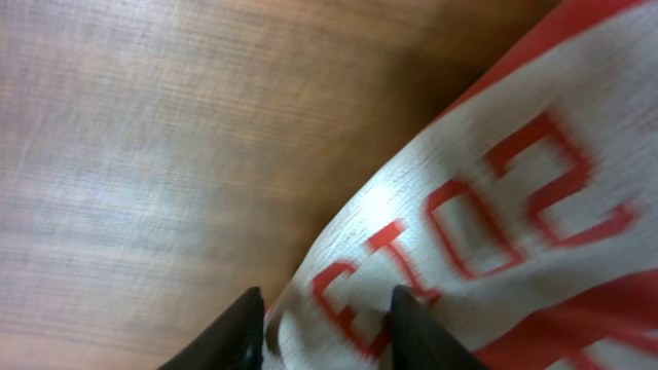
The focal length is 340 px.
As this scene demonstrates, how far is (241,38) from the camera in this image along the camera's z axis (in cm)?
8.5

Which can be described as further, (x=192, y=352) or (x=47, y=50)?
(x=47, y=50)

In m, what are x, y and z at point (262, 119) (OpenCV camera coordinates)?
(-0.019, -0.019, 0.094)

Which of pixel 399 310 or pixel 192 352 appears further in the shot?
pixel 399 310

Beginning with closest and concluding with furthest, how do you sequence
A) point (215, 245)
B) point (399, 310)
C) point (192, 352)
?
point (192, 352), point (399, 310), point (215, 245)

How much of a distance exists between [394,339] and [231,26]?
0.298ft

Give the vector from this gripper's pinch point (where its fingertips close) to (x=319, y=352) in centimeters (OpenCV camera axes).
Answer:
(-0.2, 1.4, 0.0)

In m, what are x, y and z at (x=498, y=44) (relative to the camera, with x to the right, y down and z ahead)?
(0.044, -0.037, 0.087)

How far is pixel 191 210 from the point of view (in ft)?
0.347

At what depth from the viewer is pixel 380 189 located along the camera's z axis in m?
0.089

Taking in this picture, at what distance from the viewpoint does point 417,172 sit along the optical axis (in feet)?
0.283

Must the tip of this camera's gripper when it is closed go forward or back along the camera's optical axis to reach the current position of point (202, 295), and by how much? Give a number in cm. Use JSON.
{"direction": "forward", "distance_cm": 2.6}

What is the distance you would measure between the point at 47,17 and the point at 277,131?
6.2 centimetres

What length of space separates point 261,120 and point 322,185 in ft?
0.087

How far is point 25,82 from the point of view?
0.088 metres

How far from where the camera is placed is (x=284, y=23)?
8.3cm

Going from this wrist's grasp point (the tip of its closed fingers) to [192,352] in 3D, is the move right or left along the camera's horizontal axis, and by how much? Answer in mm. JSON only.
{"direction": "left", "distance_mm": 24}

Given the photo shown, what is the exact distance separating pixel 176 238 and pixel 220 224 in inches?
0.64

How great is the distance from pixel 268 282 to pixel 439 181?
7.0 cm

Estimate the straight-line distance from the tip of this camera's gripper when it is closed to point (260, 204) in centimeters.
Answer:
3.6

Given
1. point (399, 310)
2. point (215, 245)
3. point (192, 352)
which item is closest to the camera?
point (192, 352)

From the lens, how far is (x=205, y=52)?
86 mm

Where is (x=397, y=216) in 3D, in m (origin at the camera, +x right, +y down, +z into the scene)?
(0.018, 0.008, 0.090)

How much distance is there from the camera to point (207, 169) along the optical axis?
0.100 m

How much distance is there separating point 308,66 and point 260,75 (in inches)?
0.52

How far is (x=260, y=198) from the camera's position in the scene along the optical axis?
0.343 feet
